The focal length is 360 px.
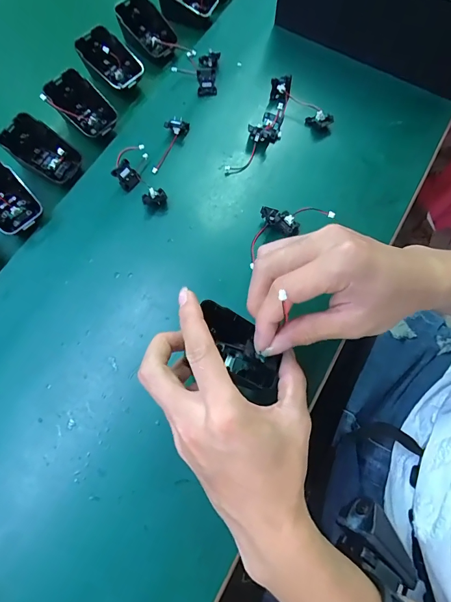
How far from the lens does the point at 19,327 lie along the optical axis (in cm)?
32.0

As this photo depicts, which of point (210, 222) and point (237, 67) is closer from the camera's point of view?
point (210, 222)

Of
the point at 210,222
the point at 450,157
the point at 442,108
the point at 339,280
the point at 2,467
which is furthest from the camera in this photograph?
the point at 450,157

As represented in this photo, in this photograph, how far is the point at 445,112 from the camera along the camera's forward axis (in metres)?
0.389

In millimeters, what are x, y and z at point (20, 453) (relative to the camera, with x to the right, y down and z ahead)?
(-161, 120, 286)

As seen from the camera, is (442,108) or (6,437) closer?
(6,437)

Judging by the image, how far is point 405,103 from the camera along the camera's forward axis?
0.390 m

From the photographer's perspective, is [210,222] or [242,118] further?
[242,118]

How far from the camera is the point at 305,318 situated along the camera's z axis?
23.9 centimetres

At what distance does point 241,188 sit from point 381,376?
0.859 feet

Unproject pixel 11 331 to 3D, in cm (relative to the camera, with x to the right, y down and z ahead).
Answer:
(-18.9, 2.7, 32.0)

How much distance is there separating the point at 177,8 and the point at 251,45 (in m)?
0.113

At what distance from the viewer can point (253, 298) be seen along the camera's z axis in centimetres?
24.2

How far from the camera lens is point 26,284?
0.333 metres

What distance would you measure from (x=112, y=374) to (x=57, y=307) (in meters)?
0.081

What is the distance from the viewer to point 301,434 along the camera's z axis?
0.739 ft

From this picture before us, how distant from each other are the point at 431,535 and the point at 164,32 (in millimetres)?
580

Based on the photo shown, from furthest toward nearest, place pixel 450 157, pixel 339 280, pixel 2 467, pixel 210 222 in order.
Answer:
1. pixel 450 157
2. pixel 210 222
3. pixel 2 467
4. pixel 339 280

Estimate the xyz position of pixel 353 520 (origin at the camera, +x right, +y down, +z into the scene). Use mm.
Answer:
(94, 162, 267)

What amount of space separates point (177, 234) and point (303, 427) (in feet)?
0.690

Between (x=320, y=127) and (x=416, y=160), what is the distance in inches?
4.04

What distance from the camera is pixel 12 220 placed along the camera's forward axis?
0.348 metres

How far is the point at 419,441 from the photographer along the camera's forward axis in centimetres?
35.2
